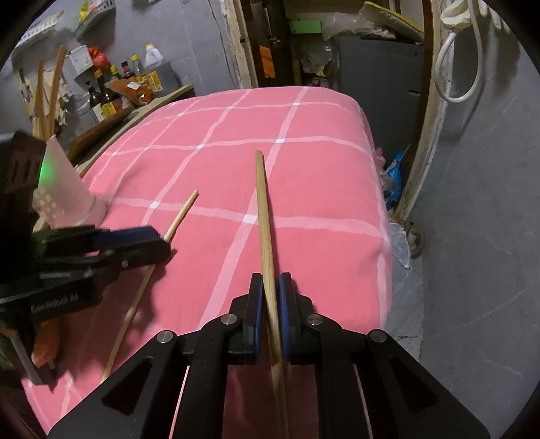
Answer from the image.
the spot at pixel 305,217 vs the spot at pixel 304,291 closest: spot at pixel 304,291
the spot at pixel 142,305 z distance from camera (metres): 0.125
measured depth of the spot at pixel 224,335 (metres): 0.069
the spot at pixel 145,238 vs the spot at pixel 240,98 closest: spot at pixel 145,238
